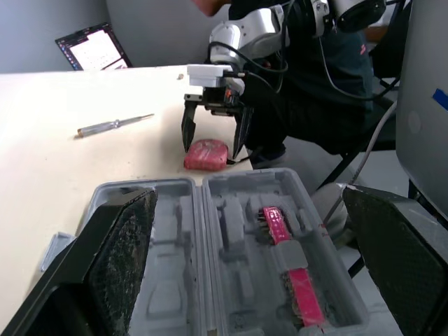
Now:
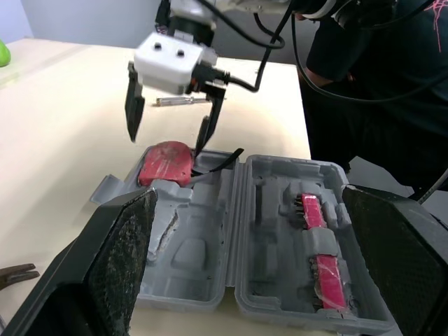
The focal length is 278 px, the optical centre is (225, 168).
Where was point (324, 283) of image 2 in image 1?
[300, 299]
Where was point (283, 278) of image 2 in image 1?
[262, 303]
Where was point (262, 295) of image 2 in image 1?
[245, 326]
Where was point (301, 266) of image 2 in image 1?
[276, 285]
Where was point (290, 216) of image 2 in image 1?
[256, 233]
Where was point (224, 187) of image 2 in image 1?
[185, 217]
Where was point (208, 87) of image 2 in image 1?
moved
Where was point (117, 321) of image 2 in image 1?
on the gripper
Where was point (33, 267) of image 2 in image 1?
out of view
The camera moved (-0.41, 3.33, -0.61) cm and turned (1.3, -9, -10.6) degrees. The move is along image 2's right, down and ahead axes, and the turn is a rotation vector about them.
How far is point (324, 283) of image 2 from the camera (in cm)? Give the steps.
In image 1: (300, 299)
Lens distortion: small
Without the rotation = (300, 299) rotated by (-1.3, 9, 10.6) degrees = (322, 330)
Parallax in y = 330 - 283 = 47 px
Pixels from centre = 330 - 168 = 162 px
Depth = (focal length · move down - pixels from centre · move ahead) / parallax = (278 · 3.33 - 162 · (-0.61)) / 47 = (925.74 - (-98.82)) / 47 = 1024.56 / 47 = 21.8 cm
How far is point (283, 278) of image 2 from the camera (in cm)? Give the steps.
In image 1: (262, 303)
Lens distortion: small
Without the rotation = (262, 303) rotated by (-1.3, 9, 10.6) degrees = (281, 323)
Parallax in y = 323 - 278 = 45 px
Pixels from centre = 323 - 168 = 155 px
Depth = (focal length · move down - pixels from centre · move ahead) / parallax = (278 · 3.33 - 155 · (-0.61)) / 45 = (925.74 - (-94.55)) / 45 = 1020.29 / 45 = 22.7 cm
